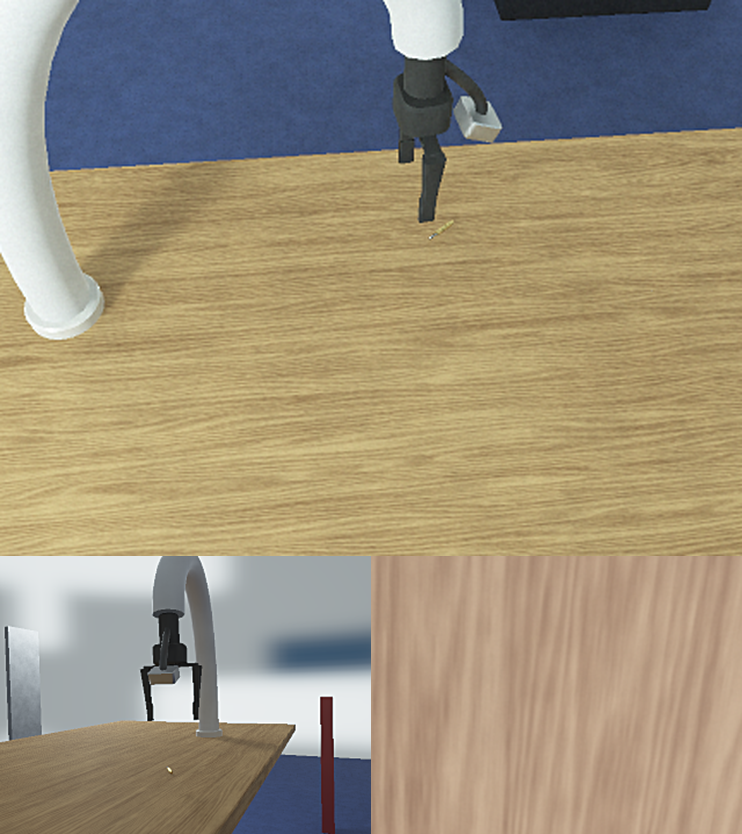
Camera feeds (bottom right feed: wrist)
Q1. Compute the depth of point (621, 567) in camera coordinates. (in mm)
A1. Point (621, 567) is at a depth of 177 mm.

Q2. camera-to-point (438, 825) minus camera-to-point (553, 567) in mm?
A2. Taking point (553, 567) as the reference, point (438, 825) is farther away by 37 mm.

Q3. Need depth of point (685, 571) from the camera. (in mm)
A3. The z-distance from the camera to point (685, 571) is 176 mm.

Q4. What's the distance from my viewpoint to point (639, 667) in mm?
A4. The distance between the lens and point (639, 667) is 189 mm.

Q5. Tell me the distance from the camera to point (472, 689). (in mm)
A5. The camera sees point (472, 689) at a depth of 196 mm.

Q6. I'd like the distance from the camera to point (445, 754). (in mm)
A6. The camera's distance to point (445, 754) comes out to 206 mm.

